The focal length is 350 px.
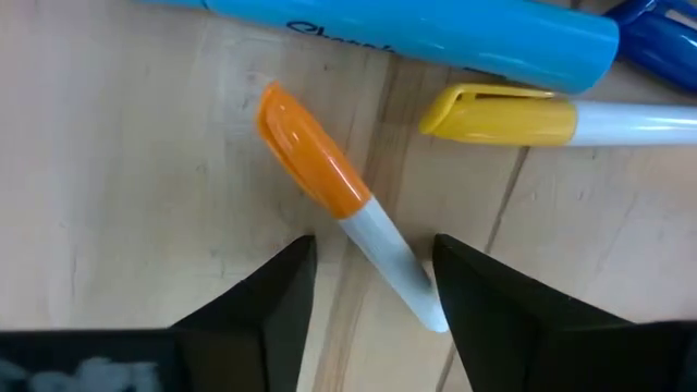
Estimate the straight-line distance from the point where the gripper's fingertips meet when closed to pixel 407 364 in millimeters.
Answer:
39

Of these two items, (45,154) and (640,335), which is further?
(45,154)

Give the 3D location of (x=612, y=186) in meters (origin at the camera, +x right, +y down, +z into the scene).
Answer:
(0.077, -0.002, 0.101)

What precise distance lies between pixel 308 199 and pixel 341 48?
4.0 cm

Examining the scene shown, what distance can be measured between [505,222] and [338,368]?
0.229 ft

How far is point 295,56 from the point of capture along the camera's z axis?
0.281 feet

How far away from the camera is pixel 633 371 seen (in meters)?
0.04

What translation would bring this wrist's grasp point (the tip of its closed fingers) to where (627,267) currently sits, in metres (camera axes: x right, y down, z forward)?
(0.077, 0.004, 0.001)

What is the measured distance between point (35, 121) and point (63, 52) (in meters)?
0.02

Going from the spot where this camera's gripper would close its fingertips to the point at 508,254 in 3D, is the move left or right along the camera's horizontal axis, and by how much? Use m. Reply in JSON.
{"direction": "right", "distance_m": 0.038}

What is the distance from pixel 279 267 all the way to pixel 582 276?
9.3cm

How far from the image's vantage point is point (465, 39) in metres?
0.07

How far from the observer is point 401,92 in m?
0.09

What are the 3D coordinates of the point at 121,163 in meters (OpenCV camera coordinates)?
(-0.058, -0.008, 0.091)

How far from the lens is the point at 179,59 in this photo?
0.276 feet

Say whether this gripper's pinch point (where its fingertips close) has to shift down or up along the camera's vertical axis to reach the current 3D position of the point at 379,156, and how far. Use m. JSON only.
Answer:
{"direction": "up", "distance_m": 0.029}

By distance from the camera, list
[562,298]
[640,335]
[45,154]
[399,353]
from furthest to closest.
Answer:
1. [399,353]
2. [45,154]
3. [562,298]
4. [640,335]

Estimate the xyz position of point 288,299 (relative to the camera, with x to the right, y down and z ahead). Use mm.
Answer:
(-13, 22, 75)

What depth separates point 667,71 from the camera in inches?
3.48

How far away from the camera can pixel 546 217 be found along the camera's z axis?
0.10m

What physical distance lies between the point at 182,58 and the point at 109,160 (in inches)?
1.29

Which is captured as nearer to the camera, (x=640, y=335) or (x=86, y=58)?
(x=640, y=335)

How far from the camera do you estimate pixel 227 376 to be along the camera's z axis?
0.05 metres

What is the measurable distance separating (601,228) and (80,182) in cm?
14.7

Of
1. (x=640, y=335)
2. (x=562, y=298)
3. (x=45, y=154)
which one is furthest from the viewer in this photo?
(x=45, y=154)

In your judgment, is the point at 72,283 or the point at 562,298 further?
the point at 72,283

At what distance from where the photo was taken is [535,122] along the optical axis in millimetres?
87
